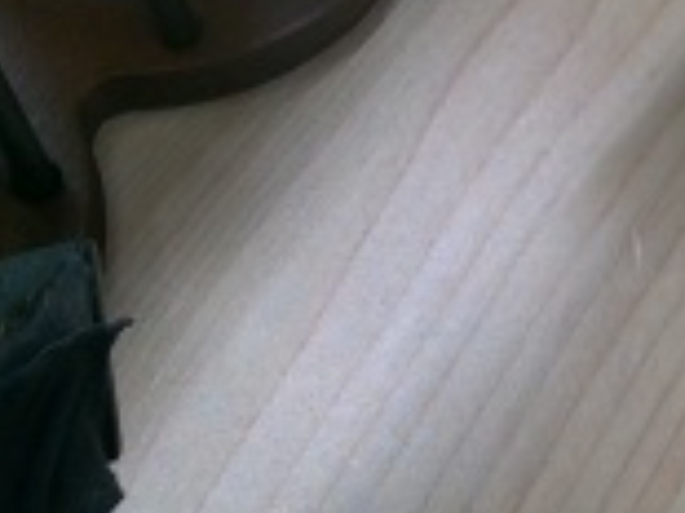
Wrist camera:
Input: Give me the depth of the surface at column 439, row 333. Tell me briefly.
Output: The camera is separated from the surface at column 439, row 333 by 16.1 centimeters.
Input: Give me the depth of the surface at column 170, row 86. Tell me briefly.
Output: The camera is separated from the surface at column 170, row 86 by 18.0 centimeters.
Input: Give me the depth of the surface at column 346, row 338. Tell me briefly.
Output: The camera is separated from the surface at column 346, row 338 by 16.2 centimeters.
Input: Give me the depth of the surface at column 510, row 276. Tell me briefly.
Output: The camera is separated from the surface at column 510, row 276 by 16.5 centimeters.
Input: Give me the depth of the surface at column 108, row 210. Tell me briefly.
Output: The camera is separated from the surface at column 108, row 210 by 17.6 centimeters.
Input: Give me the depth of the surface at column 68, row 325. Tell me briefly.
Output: The camera is separated from the surface at column 68, row 325 by 8.7 centimeters.
